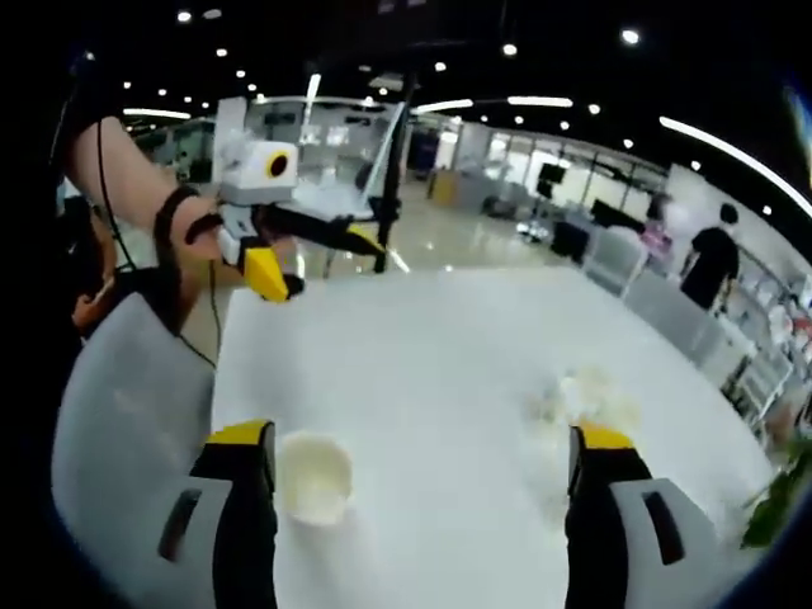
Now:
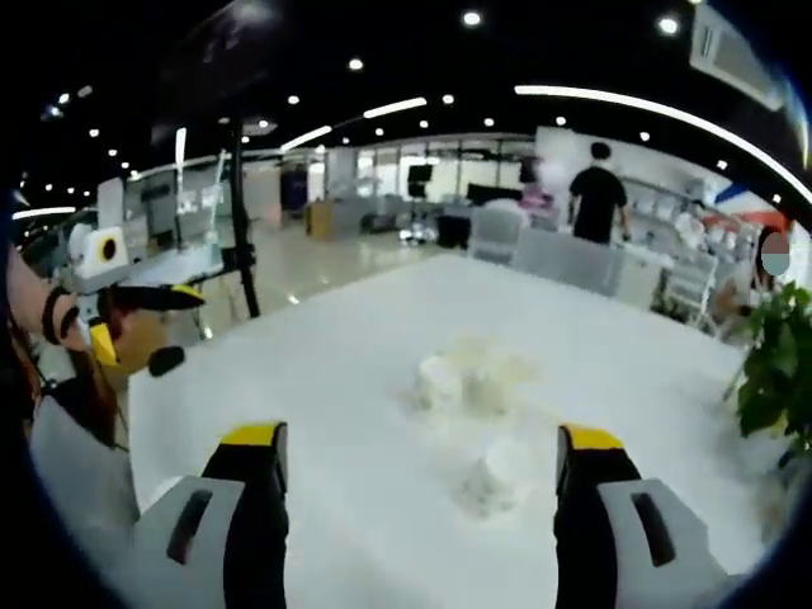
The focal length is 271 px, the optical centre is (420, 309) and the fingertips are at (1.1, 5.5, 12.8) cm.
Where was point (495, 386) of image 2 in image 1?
[607, 421]
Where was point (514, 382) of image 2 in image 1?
[621, 423]
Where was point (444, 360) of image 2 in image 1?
[577, 384]
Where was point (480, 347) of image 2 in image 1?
[603, 380]
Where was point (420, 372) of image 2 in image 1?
[559, 389]
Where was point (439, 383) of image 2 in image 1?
[569, 404]
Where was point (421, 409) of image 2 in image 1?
[542, 421]
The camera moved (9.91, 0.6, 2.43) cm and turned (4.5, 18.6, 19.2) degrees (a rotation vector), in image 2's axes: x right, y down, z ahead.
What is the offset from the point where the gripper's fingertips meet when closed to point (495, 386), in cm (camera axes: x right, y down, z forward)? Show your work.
Same point in image 1: (607, 421)
Lens distortion: too large to triangulate
Depth ≈ 30.3 cm
Right of the camera ≈ 8.9 cm
Down from the camera ≈ 9.2 cm
From the fingertips = (right, down, depth) − fingertips = (8.9, 9.2, 30.3) − (1.1, 5.5, 12.8) = (7.8, 3.7, 17.5) cm
Would closing now pinch that exact spot? no
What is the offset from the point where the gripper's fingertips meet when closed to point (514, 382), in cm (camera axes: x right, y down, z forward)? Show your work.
Same point in image 1: (621, 423)
Lens distortion: too large to triangulate
Depth ≈ 30.3 cm
Right of the camera ≈ 11.3 cm
Down from the camera ≈ 8.8 cm
From the fingertips = (right, down, depth) − fingertips = (11.3, 8.8, 30.3) − (1.1, 5.5, 12.8) = (10.2, 3.3, 17.5) cm
Would closing now pinch that exact spot? no
